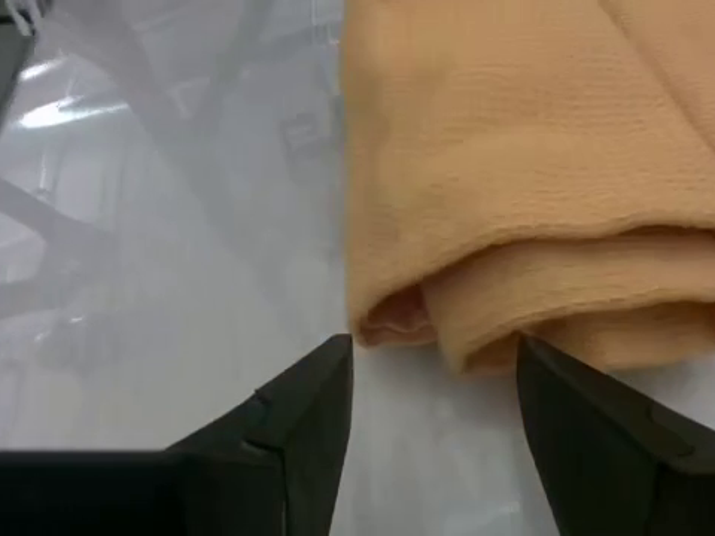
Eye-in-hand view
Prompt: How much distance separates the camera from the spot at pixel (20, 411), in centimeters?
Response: 17.8

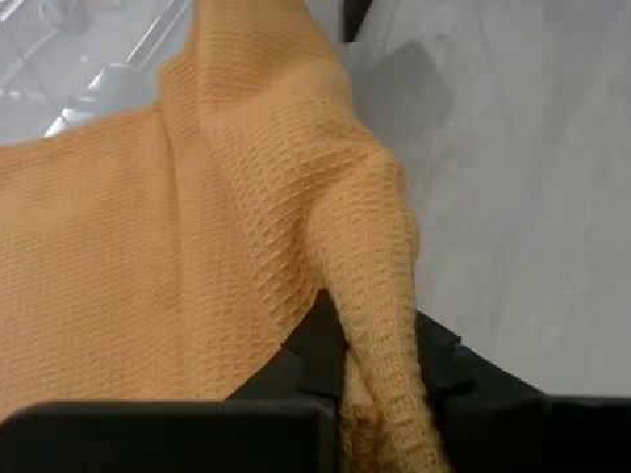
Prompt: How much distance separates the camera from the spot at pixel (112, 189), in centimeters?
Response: 21.3

